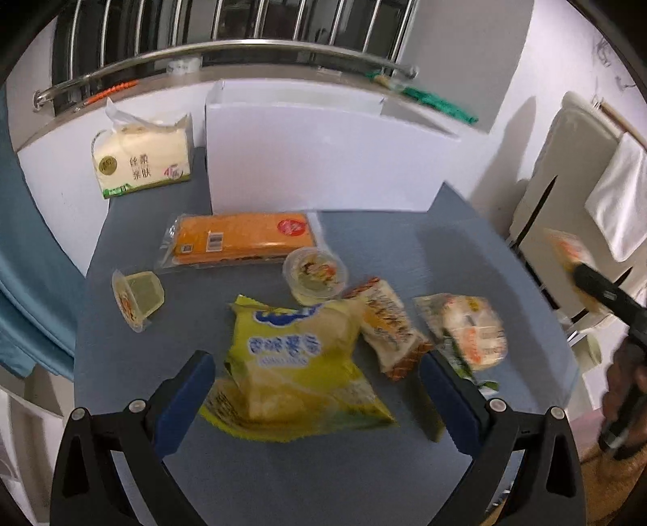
The camera sees point (422, 145) at a depth of 0.230 metres.
The camera sees point (471, 302) at a depth of 0.208 metres.
The camera sees point (145, 146) at a depth of 0.210 metres.
The camera sees point (209, 338) at a depth of 0.162 metres.
The camera sees point (416, 224) at a depth of 0.299 metres.
The camera sees point (178, 332) at a depth of 0.159 metres.
The camera's distance to point (387, 369) comes out to 0.161 metres.
The 3D distance between point (178, 332) and point (471, 302) comes to 0.256 metres.
